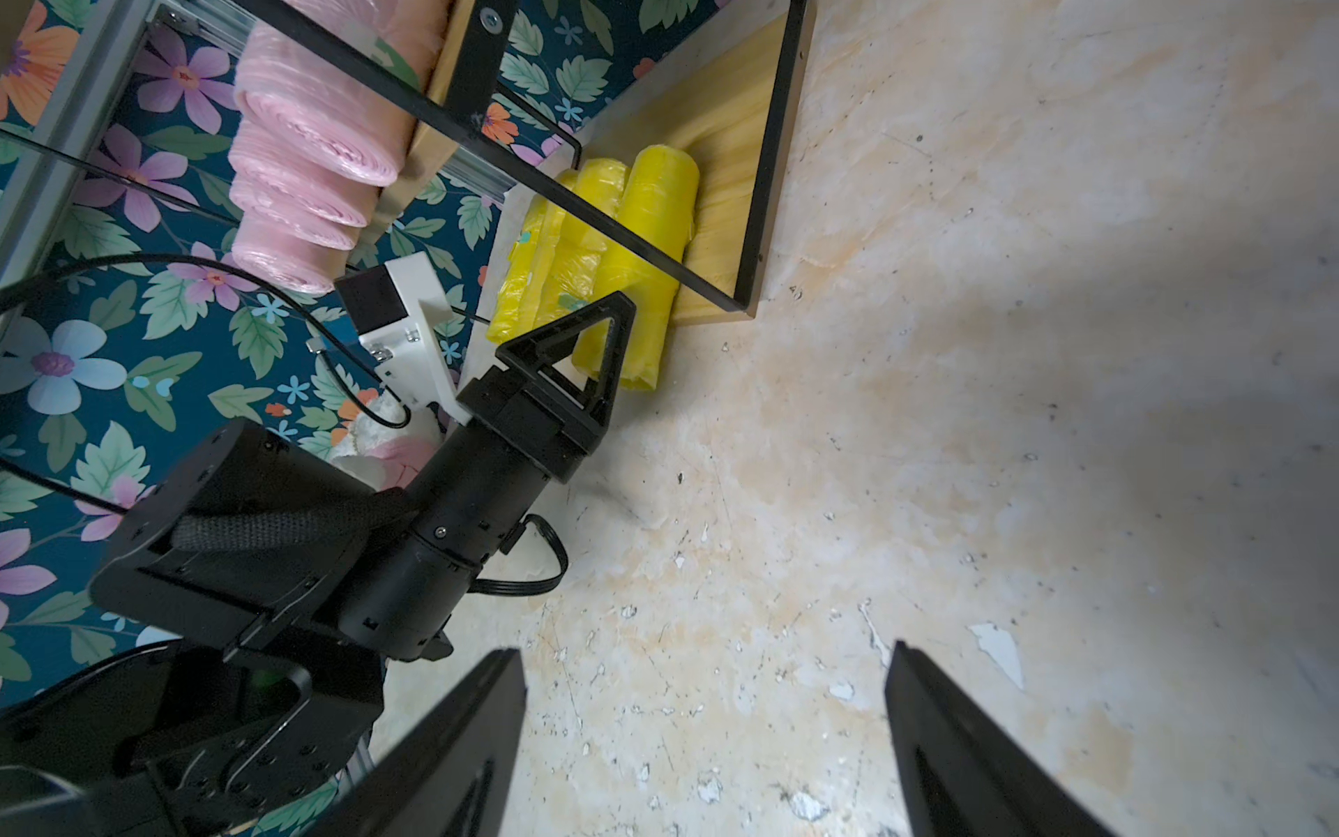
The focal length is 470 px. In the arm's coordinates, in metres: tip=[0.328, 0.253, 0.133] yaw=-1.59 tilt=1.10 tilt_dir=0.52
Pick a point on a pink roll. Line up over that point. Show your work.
Pink roll: at (337, 199)
Going straight down, the gripper lands at: (927, 653)
Error right in the picture ≈ -0.155 m
Error up in the picture ≈ 0.173 m
Picture right, in the arm's axes = (cos(yaw), sin(yaw)) = (cos(-1.59), sin(-1.59)) = (-0.019, -1.000)
Picture up, in the arm's axes = (-sin(yaw), cos(yaw)) = (1.000, -0.019)
Move = error right × picture right + error up × picture up = -0.155 × (-0.019, -1.000) + 0.173 × (1.000, -0.019) = (0.176, 0.152) m
Target = tip + move = (0.328, 0.253) + (0.176, 0.152) = (0.504, 0.405) m
Length of the move = √(0.176² + 0.152²) = 0.233 m
Lined up already (within 0.02 m)? 0.233 ≥ 0.02, so no
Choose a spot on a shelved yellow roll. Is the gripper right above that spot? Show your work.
Shelved yellow roll: at (657, 199)
Going straight down, the gripper lands at: (927, 653)
Error right in the picture ≈ -0.100 m
Error up in the picture ≈ 0.238 m
Picture right, in the arm's axes = (cos(yaw), sin(yaw)) = (cos(-1.59), sin(-1.59)) = (-0.019, -1.000)
Picture up, in the arm's axes = (-sin(yaw), cos(yaw)) = (1.000, -0.019)
Move = error right × picture right + error up × picture up = -0.100 × (-0.019, -1.000) + 0.238 × (1.000, -0.019) = (0.240, 0.095) m
Target = tip + move = (0.328, 0.253) + (0.240, 0.095) = (0.568, 0.348) m
Length of the move = √(0.240² + 0.095²) = 0.258 m
Lined up (within 0.02 m)? 0.258 ≥ 0.02, so no
